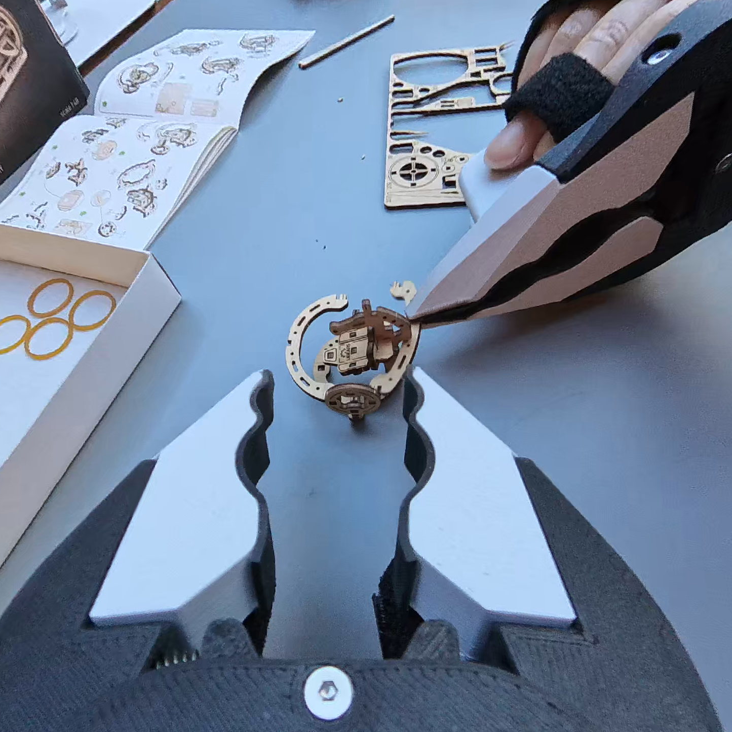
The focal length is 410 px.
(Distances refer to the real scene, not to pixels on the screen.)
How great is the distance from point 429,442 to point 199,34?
1.595ft

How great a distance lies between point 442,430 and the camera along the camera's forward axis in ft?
0.333

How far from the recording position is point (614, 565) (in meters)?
0.069

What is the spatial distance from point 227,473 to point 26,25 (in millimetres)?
416

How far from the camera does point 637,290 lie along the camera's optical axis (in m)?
0.207

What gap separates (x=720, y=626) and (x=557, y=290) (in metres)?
0.129

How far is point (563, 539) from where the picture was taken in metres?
0.073

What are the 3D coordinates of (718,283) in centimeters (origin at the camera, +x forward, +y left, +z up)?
(20.5, -16.1, 3.5)

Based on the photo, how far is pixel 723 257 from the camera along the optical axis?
21.4cm

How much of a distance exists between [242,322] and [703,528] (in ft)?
0.700

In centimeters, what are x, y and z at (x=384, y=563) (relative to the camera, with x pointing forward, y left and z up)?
(14.6, -0.6, -7.5)

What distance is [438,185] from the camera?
0.259 metres

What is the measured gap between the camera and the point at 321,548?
0.150m

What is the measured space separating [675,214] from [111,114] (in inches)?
15.77

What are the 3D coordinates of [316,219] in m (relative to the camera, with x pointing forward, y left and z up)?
(0.256, 0.031, 0.086)

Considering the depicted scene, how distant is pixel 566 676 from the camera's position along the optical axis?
0.052 m

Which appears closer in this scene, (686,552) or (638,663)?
(638,663)

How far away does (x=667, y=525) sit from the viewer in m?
0.148

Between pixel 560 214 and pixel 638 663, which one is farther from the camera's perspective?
pixel 560 214

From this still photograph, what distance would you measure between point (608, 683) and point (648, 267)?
184 mm
